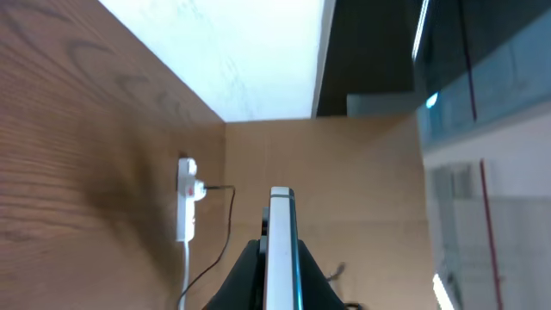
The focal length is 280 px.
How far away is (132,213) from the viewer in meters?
0.512

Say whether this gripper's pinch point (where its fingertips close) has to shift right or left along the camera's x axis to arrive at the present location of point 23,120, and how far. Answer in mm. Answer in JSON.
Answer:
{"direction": "left", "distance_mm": 284}

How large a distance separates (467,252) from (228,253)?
2.799m

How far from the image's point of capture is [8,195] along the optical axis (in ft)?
0.958

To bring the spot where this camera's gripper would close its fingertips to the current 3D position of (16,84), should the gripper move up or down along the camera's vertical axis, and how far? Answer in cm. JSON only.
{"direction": "up", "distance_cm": 11.1}

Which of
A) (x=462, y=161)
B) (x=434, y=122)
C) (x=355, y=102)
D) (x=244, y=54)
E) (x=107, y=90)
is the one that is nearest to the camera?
(x=107, y=90)

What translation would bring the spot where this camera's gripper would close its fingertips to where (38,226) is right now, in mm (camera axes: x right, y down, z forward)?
(-280, 49, 229)

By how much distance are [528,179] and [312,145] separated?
246.6 cm

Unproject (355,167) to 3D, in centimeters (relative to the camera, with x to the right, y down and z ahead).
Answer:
(30.0, 4.6, 107.5)

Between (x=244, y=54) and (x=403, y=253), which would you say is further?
(x=403, y=253)

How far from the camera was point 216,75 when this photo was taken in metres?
0.726

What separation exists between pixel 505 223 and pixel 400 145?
235.3 cm

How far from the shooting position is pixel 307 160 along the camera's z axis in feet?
3.623

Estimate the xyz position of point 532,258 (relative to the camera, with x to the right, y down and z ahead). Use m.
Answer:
(2.274, 0.922, 2.474)

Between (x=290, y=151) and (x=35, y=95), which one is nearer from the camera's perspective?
(x=35, y=95)

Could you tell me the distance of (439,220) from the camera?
10.372 feet

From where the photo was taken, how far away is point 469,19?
2863mm

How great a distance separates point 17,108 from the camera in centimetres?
30.4

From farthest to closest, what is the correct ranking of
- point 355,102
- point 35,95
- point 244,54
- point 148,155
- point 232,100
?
point 355,102 → point 232,100 → point 244,54 → point 148,155 → point 35,95

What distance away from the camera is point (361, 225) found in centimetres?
104.1

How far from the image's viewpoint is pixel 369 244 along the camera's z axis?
1.026 m

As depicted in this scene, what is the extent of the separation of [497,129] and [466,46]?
3.342ft

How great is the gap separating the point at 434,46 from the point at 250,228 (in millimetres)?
3196

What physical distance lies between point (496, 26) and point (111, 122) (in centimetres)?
339.3

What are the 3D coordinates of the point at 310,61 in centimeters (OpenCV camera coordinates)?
(7.7, -22.3, 66.3)

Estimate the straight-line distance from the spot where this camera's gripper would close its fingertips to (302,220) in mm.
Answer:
1005

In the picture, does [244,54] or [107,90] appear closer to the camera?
[107,90]
